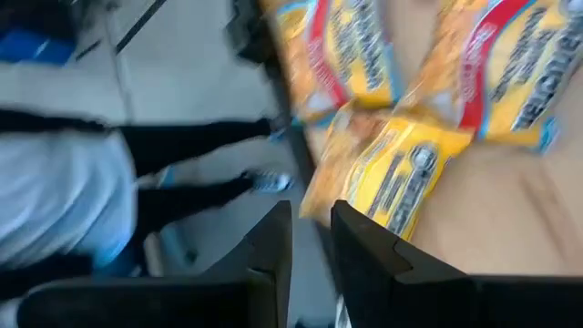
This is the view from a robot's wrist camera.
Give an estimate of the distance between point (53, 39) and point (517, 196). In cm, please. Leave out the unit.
276.0
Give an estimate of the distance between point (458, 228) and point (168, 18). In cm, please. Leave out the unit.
182.5
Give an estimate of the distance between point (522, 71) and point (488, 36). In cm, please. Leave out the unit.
3.4
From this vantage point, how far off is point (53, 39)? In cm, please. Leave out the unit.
206.5
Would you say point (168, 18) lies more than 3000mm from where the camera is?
no
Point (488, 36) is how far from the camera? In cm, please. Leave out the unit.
21.0
